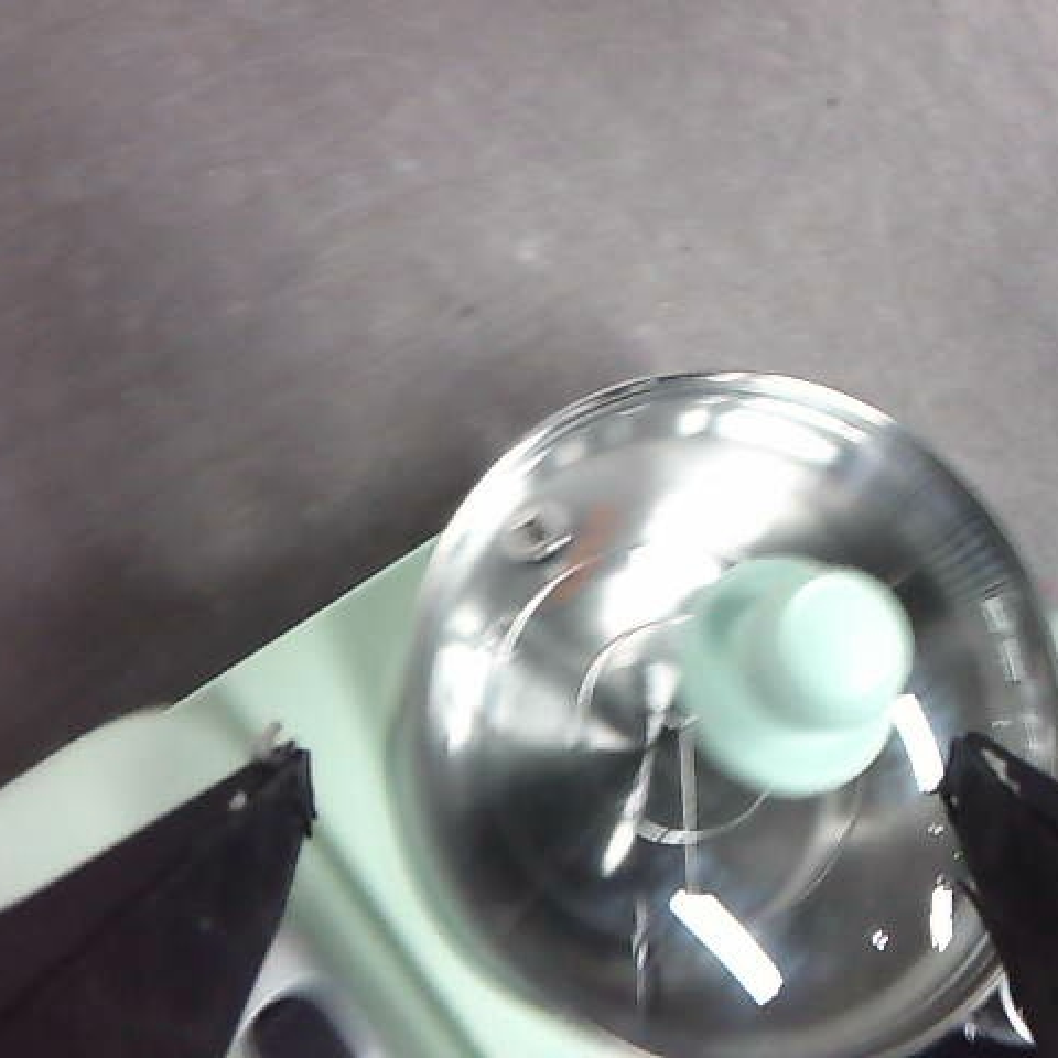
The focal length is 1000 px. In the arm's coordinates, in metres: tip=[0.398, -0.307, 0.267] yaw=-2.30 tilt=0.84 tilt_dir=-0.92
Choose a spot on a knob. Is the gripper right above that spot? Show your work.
Knob: pixel (796, 668)
Where the gripper would land: (540, 876)
Offset right in the picture ~ 0.041 m
Offset up in the picture ~ 0.031 m
Picture right, in the arm's axes = (cos(yaw), sin(yaw)) = (cos(-2.30), sin(-2.30)) = (-0.666, -0.746)
Picture up, in the arm's axes = (-sin(yaw), cos(yaw)) = (0.746, -0.666)
Move = offset right * picture right + offset up * picture up = 0.041 * (-0.666, -0.746) + 0.031 * (0.746, -0.666) = (-0.004, -0.051) m
Goal = tip + move = (0.398, -0.307) + (-0.004, -0.051) = (0.394, -0.358) m
Distance to move = sqrt((-0.004)**2 + (-0.051)**2) = 0.051 m
Lined up (within 0.02 m)? 0.051 >= 0.02, so no
